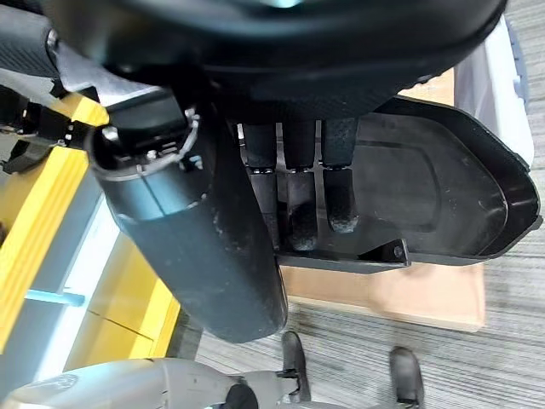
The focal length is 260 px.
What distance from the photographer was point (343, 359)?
676mm

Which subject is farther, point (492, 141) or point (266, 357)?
point (266, 357)

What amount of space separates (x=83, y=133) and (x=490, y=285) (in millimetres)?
792

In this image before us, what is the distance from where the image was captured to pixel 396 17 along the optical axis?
0.04m

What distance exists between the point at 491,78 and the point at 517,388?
588 millimetres

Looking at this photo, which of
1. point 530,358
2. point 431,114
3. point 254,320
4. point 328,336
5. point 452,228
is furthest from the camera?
point 328,336

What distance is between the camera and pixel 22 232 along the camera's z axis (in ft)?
1.73

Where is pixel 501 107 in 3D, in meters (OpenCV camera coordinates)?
(0.263, -0.119, 0.293)

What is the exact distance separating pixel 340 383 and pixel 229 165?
2.521ft

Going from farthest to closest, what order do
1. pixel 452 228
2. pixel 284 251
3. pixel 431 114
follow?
1. pixel 431 114
2. pixel 452 228
3. pixel 284 251

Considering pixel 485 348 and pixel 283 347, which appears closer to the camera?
pixel 485 348

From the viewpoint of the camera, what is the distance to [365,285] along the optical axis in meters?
0.57

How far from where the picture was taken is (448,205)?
19.1cm

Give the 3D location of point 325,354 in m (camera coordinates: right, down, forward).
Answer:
(0.146, 0.388, 0.701)

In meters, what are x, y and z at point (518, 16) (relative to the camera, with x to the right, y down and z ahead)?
(0.841, -0.668, 0.853)

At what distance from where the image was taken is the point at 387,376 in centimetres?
61.6

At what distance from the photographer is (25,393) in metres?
0.21

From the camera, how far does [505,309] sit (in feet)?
1.84

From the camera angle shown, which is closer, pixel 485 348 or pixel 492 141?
pixel 492 141

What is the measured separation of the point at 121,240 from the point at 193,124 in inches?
45.65

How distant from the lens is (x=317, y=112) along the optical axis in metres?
0.07

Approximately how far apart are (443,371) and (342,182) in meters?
0.67

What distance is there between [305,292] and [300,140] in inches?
22.62
